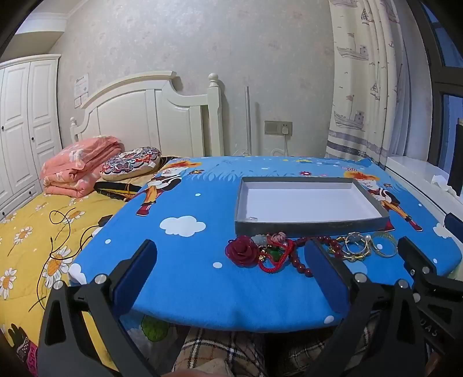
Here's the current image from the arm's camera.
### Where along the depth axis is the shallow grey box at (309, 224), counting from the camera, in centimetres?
Maybe 25.1 centimetres.

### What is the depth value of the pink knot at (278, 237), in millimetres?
237 millimetres or so.

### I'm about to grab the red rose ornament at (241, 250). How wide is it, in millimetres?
Somewhere near 48 millimetres.

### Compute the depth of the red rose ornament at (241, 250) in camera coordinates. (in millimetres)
226 millimetres from the camera.

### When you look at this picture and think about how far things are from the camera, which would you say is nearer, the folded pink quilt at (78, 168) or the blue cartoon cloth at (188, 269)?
The blue cartoon cloth is closer to the camera.

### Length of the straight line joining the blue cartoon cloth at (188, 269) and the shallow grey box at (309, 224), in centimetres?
My estimate is 18.9 centimetres.

